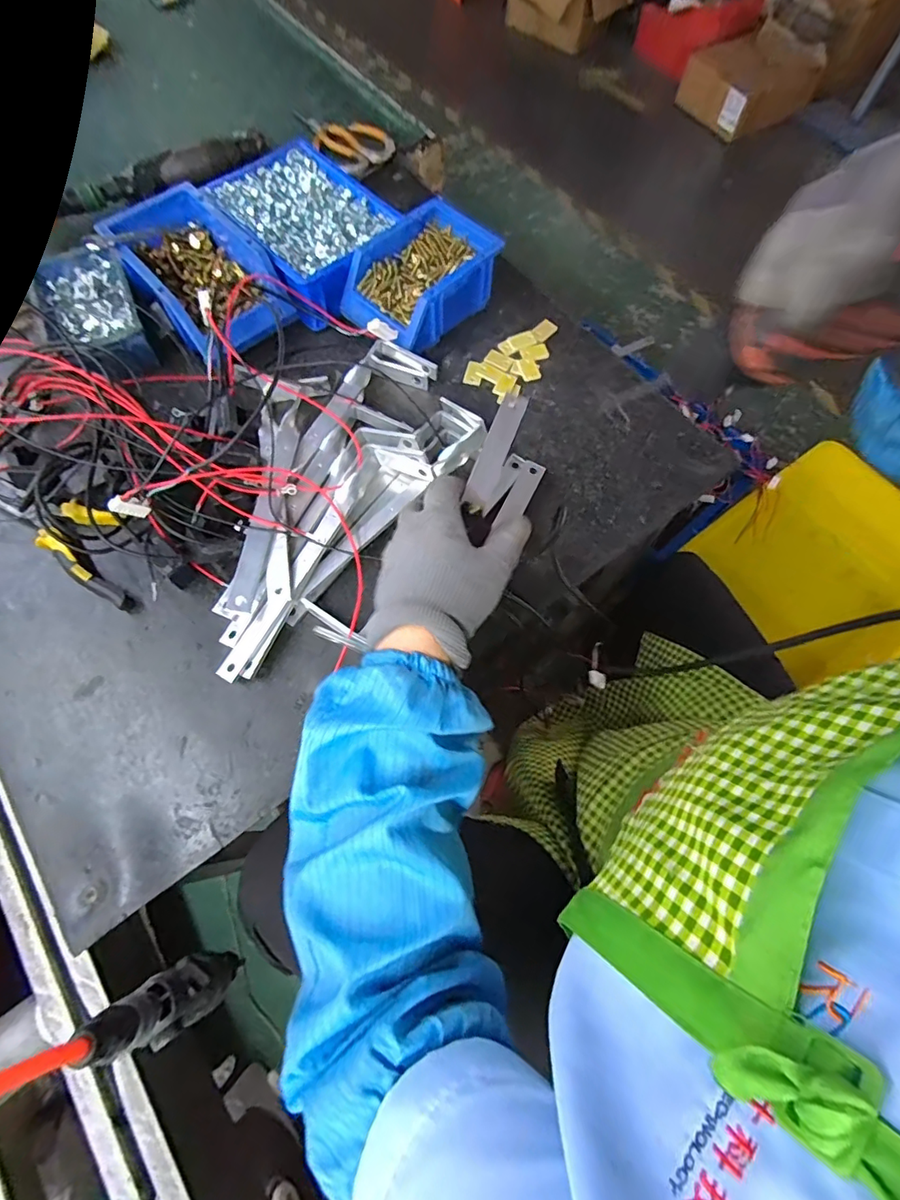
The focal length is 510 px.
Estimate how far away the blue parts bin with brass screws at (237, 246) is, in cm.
54.6
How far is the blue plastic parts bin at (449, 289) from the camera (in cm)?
55.0
